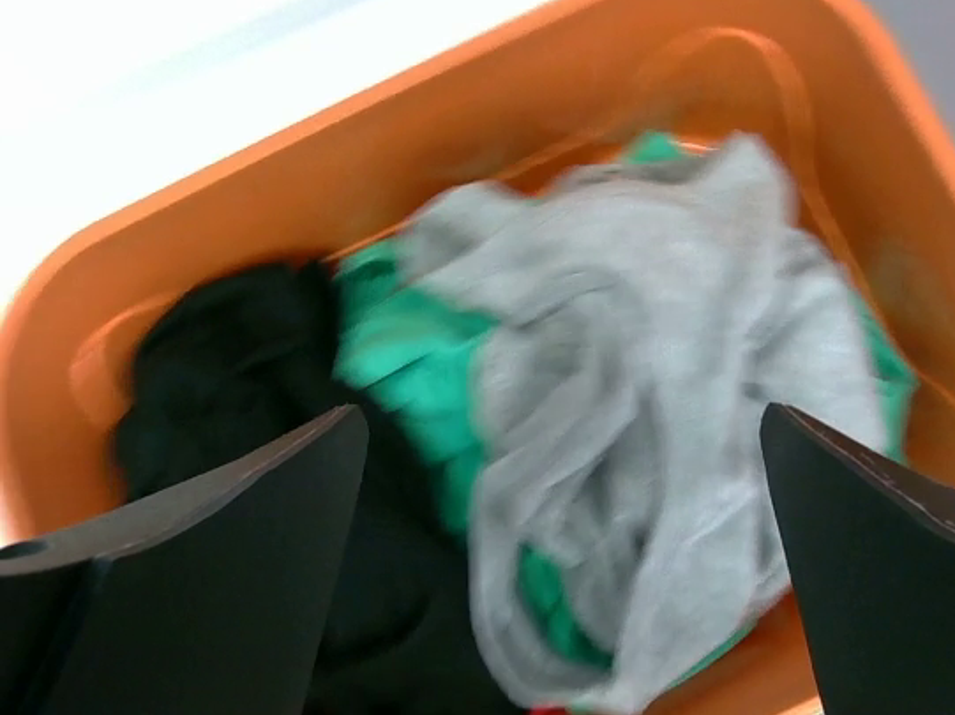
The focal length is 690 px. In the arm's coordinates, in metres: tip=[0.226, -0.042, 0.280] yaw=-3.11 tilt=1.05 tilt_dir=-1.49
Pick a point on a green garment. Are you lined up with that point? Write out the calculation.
Green garment: at (410, 346)
Spot straight below the gripper: (586, 436)
Error right in the picture ≈ -0.076 m
Error up in the picture ≈ 0.039 m
Picture right, in the arm's axes = (cos(yaw), sin(yaw)) = (cos(-3.11), sin(-3.11)) = (-1.000, -0.032)
Picture up, in the arm's axes = (-sin(yaw), cos(yaw)) = (0.032, -1.000)
Move = error right · picture right + error up · picture up = -0.076 · (-1.000, -0.032) + 0.039 · (0.032, -1.000) = (0.077, -0.037) m
Goal = tip + move = (0.226, -0.042) + (0.077, -0.037) = (0.303, -0.079) m
Length of the move = √(0.077² + (-0.037)²) = 0.085 m
Lined up (within 0.02 m)? 0.085 ≥ 0.02, so no
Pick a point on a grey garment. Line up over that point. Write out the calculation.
Grey garment: at (657, 297)
Spot straight below the gripper: (586, 436)
Error right in the picture ≈ 0.026 m
Error up in the picture ≈ 0.049 m
Picture right, in the arm's axes = (cos(yaw), sin(yaw)) = (cos(-3.11), sin(-3.11)) = (-1.000, -0.032)
Picture up, in the arm's axes = (-sin(yaw), cos(yaw)) = (0.032, -1.000)
Move = error right · picture right + error up · picture up = 0.026 · (-1.000, -0.032) + 0.049 · (0.032, -1.000) = (-0.024, -0.050) m
Goal = tip + move = (0.226, -0.042) + (-0.024, -0.050) = (0.202, -0.092) m
Length of the move = √((-0.024)² + (-0.050)²) = 0.055 m
Lined up already (within 0.02 m)? 0.055 ≥ 0.02, so no
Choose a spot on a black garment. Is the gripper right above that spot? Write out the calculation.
Black garment: at (233, 369)
Spot straight below the gripper: (586, 436)
Error right in the picture ≈ -0.152 m
Error up in the picture ≈ 0.030 m
Picture right, in the arm's axes = (cos(yaw), sin(yaw)) = (cos(-3.11), sin(-3.11)) = (-1.000, -0.032)
Picture up, in the arm's axes = (-sin(yaw), cos(yaw)) = (0.032, -1.000)
Move = error right · picture right + error up · picture up = -0.152 · (-1.000, -0.032) + 0.030 · (0.032, -1.000) = (0.153, -0.025) m
Goal = tip + move = (0.226, -0.042) + (0.153, -0.025) = (0.379, -0.067) m
Length of the move = √(0.153² + (-0.025)²) = 0.155 m
Lined up (within 0.02 m)? 0.155 ≥ 0.02, so no
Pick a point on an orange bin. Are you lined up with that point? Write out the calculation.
Orange bin: at (708, 41)
Spot straight below the gripper: (586, 436)
Error right in the picture ≈ 0.054 m
Error up in the picture ≈ 0.180 m
Picture right, in the arm's axes = (cos(yaw), sin(yaw)) = (cos(-3.11), sin(-3.11)) = (-1.000, -0.032)
Picture up, in the arm's axes = (-sin(yaw), cos(yaw)) = (0.032, -1.000)
Move = error right · picture right + error up · picture up = 0.054 · (-1.000, -0.032) + 0.180 · (0.032, -1.000) = (-0.048, -0.182) m
Goal = tip + move = (0.226, -0.042) + (-0.048, -0.182) = (0.178, -0.224) m
Length of the move = √((-0.048)² + (-0.182)²) = 0.188 m
Lined up (within 0.02 m)? 0.188 ≥ 0.02, so no
